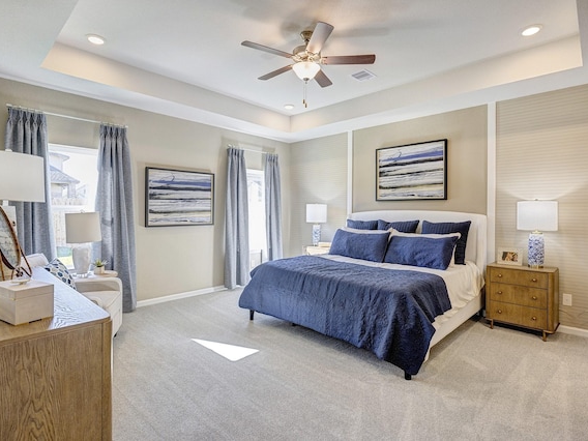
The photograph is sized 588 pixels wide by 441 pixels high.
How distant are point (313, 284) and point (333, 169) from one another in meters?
2.85

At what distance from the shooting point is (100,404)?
47.0 inches

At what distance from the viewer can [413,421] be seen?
2078 millimetres

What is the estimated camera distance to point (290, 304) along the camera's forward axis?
11.2ft

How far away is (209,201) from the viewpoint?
5.00m

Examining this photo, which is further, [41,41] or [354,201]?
[354,201]

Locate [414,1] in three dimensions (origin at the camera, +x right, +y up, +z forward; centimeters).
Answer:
(90, 163, 254)

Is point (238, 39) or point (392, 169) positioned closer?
point (238, 39)

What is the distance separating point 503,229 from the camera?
3971 millimetres

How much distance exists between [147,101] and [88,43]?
0.92 metres

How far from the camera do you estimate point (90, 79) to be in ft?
11.0

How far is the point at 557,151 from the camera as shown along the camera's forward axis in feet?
11.9

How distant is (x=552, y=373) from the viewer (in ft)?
8.86

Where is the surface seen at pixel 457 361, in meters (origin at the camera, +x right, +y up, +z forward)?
(1.37, -1.19, 2.89)

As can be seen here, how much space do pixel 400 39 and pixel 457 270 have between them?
91.1 inches

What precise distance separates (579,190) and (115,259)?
5.09 metres

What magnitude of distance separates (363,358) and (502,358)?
1.20 metres

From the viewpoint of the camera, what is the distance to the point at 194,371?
2656 millimetres

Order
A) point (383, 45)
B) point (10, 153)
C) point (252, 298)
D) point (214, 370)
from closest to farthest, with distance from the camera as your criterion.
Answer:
point (10, 153) → point (214, 370) → point (383, 45) → point (252, 298)

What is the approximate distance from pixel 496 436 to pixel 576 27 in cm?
324

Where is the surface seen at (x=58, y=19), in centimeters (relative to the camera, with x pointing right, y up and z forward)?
(-166, 142, 234)

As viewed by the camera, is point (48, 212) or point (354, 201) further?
point (354, 201)

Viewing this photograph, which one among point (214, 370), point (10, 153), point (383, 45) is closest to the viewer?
point (10, 153)
